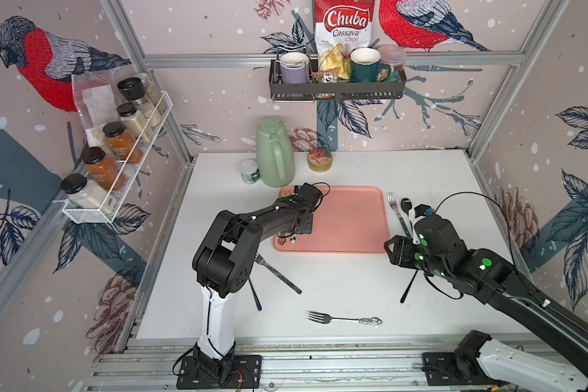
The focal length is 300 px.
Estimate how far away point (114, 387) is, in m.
0.730
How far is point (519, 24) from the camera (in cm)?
89.3
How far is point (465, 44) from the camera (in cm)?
95.0
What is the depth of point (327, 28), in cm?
80.9
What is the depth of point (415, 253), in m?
0.658
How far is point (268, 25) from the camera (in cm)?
90.1
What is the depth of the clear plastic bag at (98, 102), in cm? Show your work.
Opposite edges: (94, 71), (102, 133)
Real size ≈ 14.7 cm
Apparent size = sqrt((102 - 94)^2 + (133 - 71)^2) = 63 px
Depth = focal length * real size / apparent size = 300 * 14.7 / 63 = 70.0 cm
